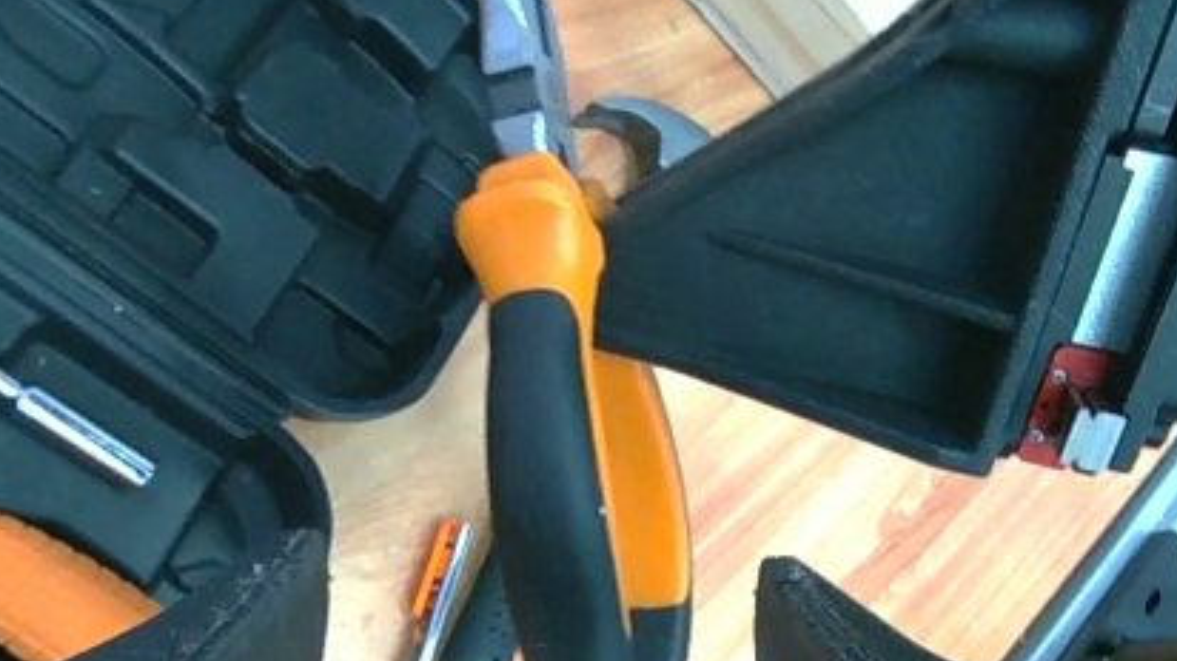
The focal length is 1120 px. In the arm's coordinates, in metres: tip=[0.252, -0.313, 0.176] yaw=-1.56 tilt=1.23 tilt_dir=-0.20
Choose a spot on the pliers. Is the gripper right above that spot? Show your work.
Pliers: at (591, 511)
Going straight down, the gripper lands at: (494, 579)
Error right in the picture ≈ 0.012 m
Error up in the picture ≈ 0.011 m
Picture right, in the arm's axes = (cos(yaw), sin(yaw)) = (cos(-1.56), sin(-1.56)) = (0.011, -1.000)
Picture up, in the arm's axes = (-sin(yaw), cos(yaw)) = (1.000, 0.011)
Move = error right × picture right + error up × picture up = 0.012 × (0.011, -1.000) + 0.011 × (1.000, 0.011) = (0.011, -0.012) m
Target = tip + move = (0.252, -0.313) + (0.011, -0.012) = (0.263, -0.325) m
Length of the move = √(0.011² + (-0.012)²) = 0.016 m
Lined up (within 0.02 m)? 0.016 < 0.02, so yes
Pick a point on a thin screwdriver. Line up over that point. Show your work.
Thin screwdriver: at (440, 596)
Going straight down, the gripper lands at: (494, 579)
Error right in the picture ≈ 0.058 m, ignoring height (the point only appears left of the landing spot because of the viewpoint)
Error up in the picture ≈ 0.021 m
Picture right, in the arm's axes = (cos(yaw), sin(yaw)) = (cos(-1.56), sin(-1.56)) = (0.011, -1.000)
Picture up, in the arm's axes = (-sin(yaw), cos(yaw)) = (1.000, 0.011)
Move = error right × picture right + error up × picture up = 0.058 × (0.011, -1.000) + 0.021 × (1.000, 0.011) = (0.022, -0.058) m
Target = tip + move = (0.252, -0.313) + (0.022, -0.058) = (0.274, -0.371) m
Length of the move = √(0.022² + (-0.058)²) = 0.062 m
Lined up already (within 0.02 m)? 0.062 ≥ 0.02, so no
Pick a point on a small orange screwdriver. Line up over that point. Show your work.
Small orange screwdriver: at (47, 602)
Going straight down, the gripper lands at: (494, 579)
Error right in the picture ≈ -0.045 m
Error up in the picture ≈ 0.006 m, ignoring height (the point only appears below the landing spot because of the viewpoint)
Picture right, in the arm's axes = (cos(yaw), sin(yaw)) = (cos(-1.56), sin(-1.56)) = (0.011, -1.000)
Picture up, in the arm's axes = (-sin(yaw), cos(yaw)) = (1.000, 0.011)
Move = error right × picture right + error up × picture up = -0.045 × (0.011, -1.000) + 0.006 × (1.000, 0.011) = (0.006, 0.045) m
Target = tip + move = (0.252, -0.313) + (0.006, 0.045) = (0.258, -0.268) m
Length of the move = √(0.006² + 0.045²) = 0.045 m
Lined up already (within 0.02 m)? 0.045 ≥ 0.02, so no
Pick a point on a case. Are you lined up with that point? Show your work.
Case: at (52, 21)
Going straight down, the gripper lands at: (494, 579)
Error right in the picture ≈ -0.064 m
Error up in the picture ≈ 0.158 m
Picture right, in the arm's axes = (cos(yaw), sin(yaw)) = (cos(-1.56), sin(-1.56)) = (0.011, -1.000)
Picture up, in the arm's axes = (-sin(yaw), cos(yaw)) = (1.000, 0.011)
Move = error right × picture right + error up × picture up = -0.064 × (0.011, -1.000) + 0.158 × (1.000, 0.011) = (0.157, 0.066) m
Target = tip + move = (0.252, -0.313) + (0.157, 0.066) = (0.409, -0.247) m
Length of the move = √(0.157² + 0.066²) = 0.170 m
Lined up (within 0.02 m)? 0.170 ≥ 0.02, so no
